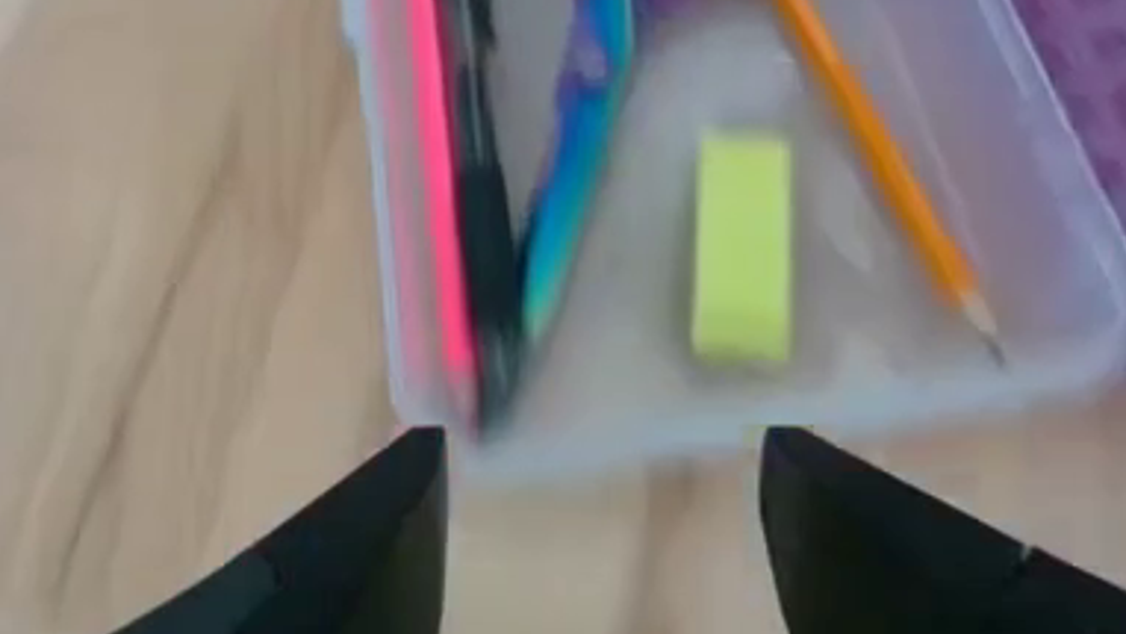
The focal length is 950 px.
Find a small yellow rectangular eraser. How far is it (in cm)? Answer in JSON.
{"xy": [747, 163], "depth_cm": 20.9}
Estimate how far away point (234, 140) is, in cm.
22.6
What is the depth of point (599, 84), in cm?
21.3
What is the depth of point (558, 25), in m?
0.234
